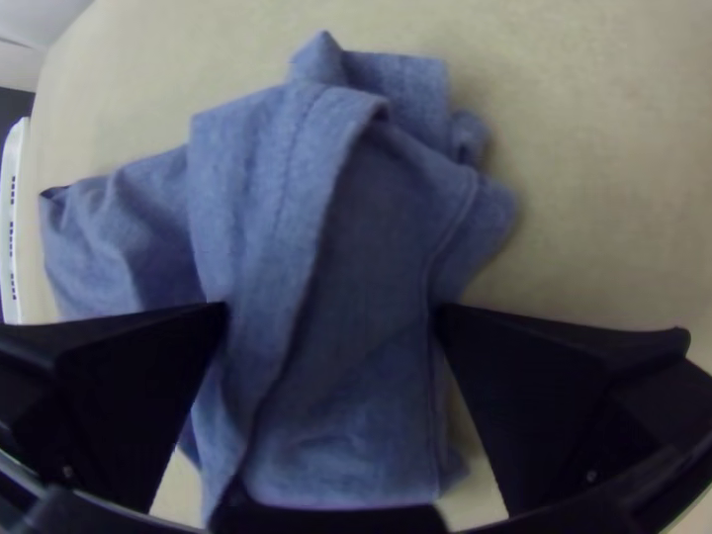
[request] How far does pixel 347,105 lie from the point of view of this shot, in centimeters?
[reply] 7.3cm.
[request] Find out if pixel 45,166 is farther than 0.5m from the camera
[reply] No.
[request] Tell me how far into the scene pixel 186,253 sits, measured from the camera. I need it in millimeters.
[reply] 119mm.
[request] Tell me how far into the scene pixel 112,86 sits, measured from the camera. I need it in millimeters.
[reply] 145mm.
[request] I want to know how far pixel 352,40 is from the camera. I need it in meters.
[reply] 0.092m.
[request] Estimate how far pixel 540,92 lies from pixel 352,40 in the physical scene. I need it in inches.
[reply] 2.4in.
